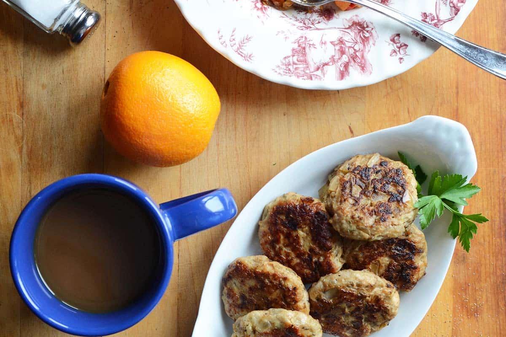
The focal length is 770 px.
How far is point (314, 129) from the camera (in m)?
0.552
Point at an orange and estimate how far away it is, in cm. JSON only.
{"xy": [157, 109], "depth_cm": 48.3}
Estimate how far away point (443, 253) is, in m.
0.531
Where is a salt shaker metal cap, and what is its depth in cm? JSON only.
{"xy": [81, 25], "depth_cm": 52.1}
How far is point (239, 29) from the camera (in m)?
0.522
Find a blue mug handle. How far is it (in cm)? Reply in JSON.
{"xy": [199, 212], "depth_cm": 44.5}
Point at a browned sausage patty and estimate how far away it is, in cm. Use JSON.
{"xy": [370, 197], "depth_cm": 51.0}
